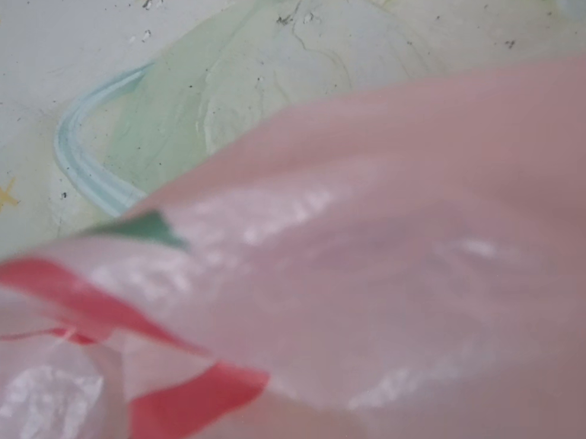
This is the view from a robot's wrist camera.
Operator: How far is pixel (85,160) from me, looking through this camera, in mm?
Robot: 250 mm
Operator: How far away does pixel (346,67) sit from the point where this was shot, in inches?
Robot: 7.6 in
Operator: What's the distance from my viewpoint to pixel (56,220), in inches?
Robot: 9.8 in
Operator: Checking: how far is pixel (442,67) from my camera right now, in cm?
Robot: 17.1 cm
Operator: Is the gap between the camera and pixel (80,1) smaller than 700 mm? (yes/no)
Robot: yes
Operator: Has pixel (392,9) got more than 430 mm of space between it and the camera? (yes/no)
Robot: no
